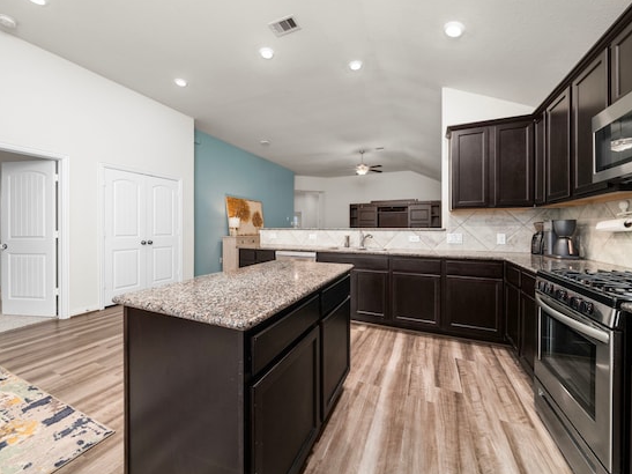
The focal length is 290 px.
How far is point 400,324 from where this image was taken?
10.8 feet

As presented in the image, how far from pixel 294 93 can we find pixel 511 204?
314 cm

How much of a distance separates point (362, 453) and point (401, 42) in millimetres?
3416

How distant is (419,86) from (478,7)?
152 centimetres

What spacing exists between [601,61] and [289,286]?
2.42 m

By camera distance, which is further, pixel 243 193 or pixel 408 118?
pixel 243 193

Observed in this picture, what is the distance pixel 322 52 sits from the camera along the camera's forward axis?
322 cm

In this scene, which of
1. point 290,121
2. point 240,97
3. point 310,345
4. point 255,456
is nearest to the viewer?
point 255,456

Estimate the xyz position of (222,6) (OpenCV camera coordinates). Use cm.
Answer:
(-86, -211, 260)

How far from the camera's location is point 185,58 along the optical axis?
11.2 ft

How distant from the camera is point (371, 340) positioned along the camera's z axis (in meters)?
3.07

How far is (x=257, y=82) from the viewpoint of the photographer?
3896 mm

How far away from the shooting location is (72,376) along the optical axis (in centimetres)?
224

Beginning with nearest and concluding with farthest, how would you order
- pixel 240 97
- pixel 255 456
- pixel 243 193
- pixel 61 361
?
pixel 255 456
pixel 61 361
pixel 240 97
pixel 243 193

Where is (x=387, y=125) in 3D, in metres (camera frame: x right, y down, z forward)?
(1.32, -2.07, 5.36)

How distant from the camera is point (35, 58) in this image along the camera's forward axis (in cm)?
319

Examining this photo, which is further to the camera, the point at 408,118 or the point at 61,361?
the point at 408,118

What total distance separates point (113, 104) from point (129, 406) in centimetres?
431

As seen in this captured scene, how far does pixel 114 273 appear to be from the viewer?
13.5 ft

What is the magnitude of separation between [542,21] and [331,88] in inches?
95.7

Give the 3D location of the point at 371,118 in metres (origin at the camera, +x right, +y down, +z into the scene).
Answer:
(0.96, -2.08, 5.07)

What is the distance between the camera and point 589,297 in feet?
4.41
